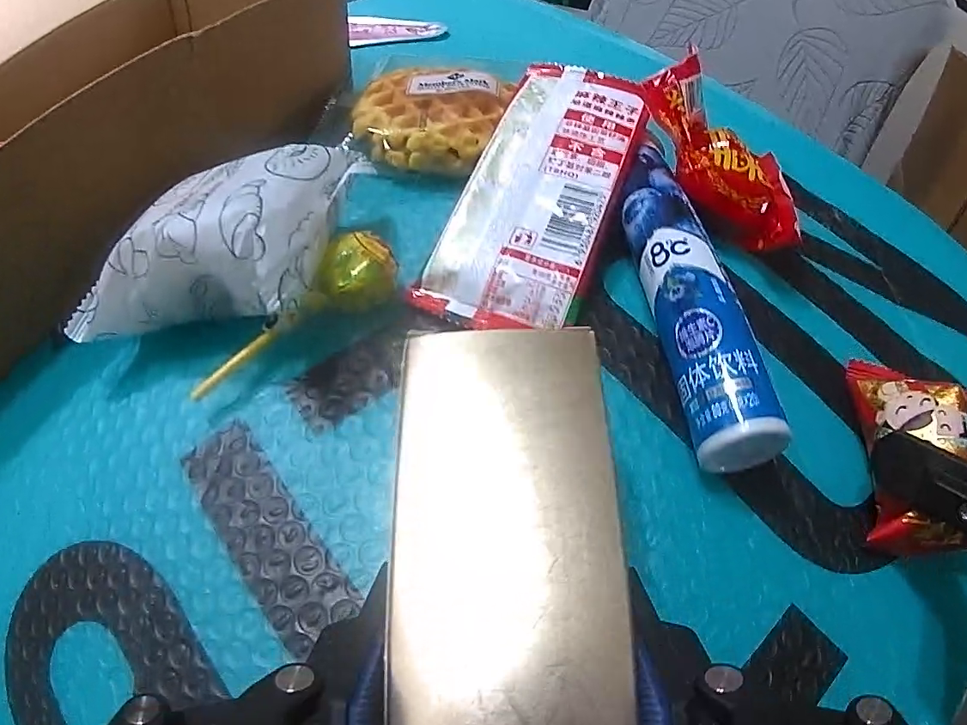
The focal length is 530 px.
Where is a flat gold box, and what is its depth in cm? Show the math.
Pixel: (507, 548)
Edges: (390, 572), (627, 564)
Apparent size = sqrt((627 - 390)**2 + (572 - 564)**2) = 237 px
Real size ~ 4.2 cm
Distance = focal length * real size / apparent size = 530 * 4.2 / 237 = 9.4 cm
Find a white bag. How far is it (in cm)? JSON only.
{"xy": [214, 245], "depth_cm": 13.3}
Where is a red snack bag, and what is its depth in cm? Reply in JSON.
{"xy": [728, 167], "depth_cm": 18.2}
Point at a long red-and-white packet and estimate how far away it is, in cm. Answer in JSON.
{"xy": [538, 203], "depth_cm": 17.9}
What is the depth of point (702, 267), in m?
0.156
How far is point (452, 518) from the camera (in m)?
0.096
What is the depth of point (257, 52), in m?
0.162
